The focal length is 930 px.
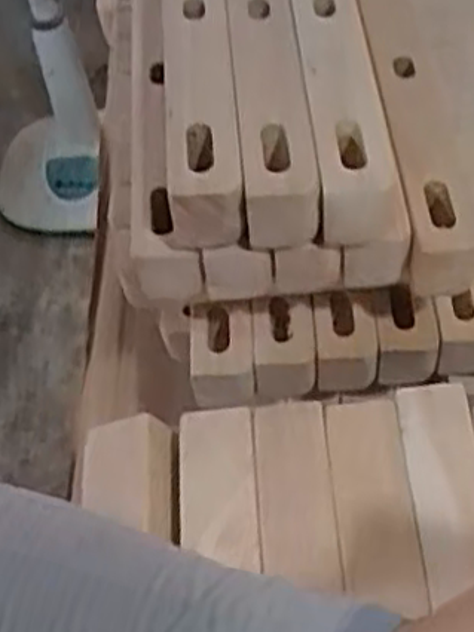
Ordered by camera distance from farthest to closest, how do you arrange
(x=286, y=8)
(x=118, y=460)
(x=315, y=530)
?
1. (x=286, y=8)
2. (x=118, y=460)
3. (x=315, y=530)

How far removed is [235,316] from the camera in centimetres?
52.8

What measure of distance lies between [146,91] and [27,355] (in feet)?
4.081

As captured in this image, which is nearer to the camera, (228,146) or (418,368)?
(228,146)

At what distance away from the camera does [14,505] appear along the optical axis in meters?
0.341

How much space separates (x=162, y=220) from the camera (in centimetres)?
48.1

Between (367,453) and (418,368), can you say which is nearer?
(367,453)

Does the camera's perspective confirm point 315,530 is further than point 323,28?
No

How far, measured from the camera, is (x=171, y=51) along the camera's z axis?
1.643 ft

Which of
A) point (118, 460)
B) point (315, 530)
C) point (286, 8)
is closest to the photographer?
point (315, 530)

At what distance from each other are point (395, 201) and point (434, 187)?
51 mm

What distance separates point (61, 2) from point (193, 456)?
1.370 m

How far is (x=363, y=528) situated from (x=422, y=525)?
2.6 centimetres

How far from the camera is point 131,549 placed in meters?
0.320

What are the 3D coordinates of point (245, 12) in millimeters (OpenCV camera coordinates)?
(5, -158, 497)

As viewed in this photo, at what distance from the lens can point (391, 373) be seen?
509mm

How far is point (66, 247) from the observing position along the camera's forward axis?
181.2 cm

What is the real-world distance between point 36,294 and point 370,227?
134.9 centimetres

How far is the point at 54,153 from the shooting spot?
70.22 inches

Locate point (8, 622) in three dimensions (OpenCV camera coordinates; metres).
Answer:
(-0.075, 0.101, 0.311)

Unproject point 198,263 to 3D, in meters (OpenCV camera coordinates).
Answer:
(-0.018, -0.025, 0.453)

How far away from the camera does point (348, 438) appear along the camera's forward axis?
422mm

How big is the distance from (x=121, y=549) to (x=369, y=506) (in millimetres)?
124
